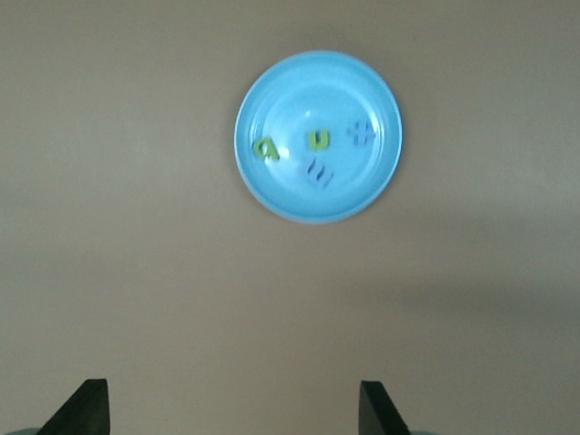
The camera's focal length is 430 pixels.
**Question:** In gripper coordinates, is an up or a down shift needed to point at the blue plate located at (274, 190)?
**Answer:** up

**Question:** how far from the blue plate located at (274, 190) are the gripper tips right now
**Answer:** approx. 397 mm

